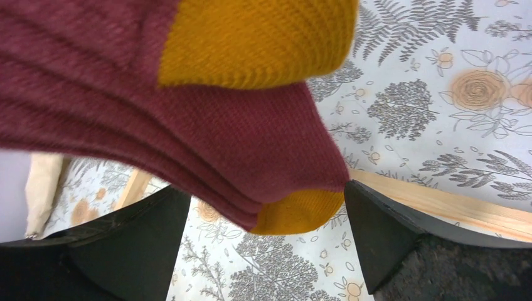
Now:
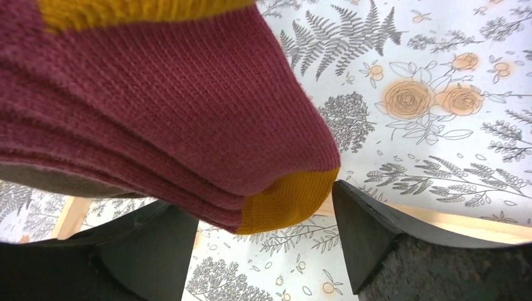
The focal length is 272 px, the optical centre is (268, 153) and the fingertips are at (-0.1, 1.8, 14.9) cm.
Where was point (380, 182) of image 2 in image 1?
[436, 172]
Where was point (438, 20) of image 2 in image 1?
[526, 5]
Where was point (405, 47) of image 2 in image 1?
[482, 34]
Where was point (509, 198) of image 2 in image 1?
out of view
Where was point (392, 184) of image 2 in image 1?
[449, 175]
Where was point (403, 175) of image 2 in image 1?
[463, 168]
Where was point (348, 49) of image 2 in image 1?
[416, 35]
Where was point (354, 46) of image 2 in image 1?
[423, 31]
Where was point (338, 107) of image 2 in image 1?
[399, 94]
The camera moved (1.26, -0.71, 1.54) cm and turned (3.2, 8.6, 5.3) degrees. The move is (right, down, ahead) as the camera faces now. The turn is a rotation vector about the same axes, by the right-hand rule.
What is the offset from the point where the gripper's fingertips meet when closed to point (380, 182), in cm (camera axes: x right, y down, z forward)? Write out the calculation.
Match in image 1: (436, 172)
Lens distortion: small
Corrected for the turn = (436, 172) rotated by (-3.2, -8.6, -5.3) degrees = (386, 173)
Disparity in y = 173 - 182 = -9 px, too small to triangulate
Depth: about 22.8 cm
Right of the camera = (x - centre x) * depth / focal length = (380 - 268) * 22.8 / 272 = 9.4 cm
Down from the camera = (y - centre y) * depth / focal length = (182 - 153) * 22.8 / 272 = 2.4 cm
Offset = (right, down, depth) - fingertips = (9.4, 2.4, 22.8) - (-0.1, 1.8, 14.9) = (9.5, 0.6, 7.9) cm
Between the fingers? no
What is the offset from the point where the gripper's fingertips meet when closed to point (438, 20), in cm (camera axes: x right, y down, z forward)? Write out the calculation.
Match in image 1: (526, 5)
Lens distortion: small
Corrected for the turn = (526, 5) rotated by (-3.2, -8.6, -5.3) degrees = (441, 21)
Disparity in x = 441 - 438 = 3 px, too small to triangulate
Depth: about 25.9 cm
Right of the camera: about 16.4 cm
Down from the camera: about -12.9 cm
Offset = (right, down, depth) - fingertips = (16.4, -12.9, 25.9) - (-0.1, 1.8, 14.9) = (16.5, -14.7, 11.0) cm
Between the fingers? no
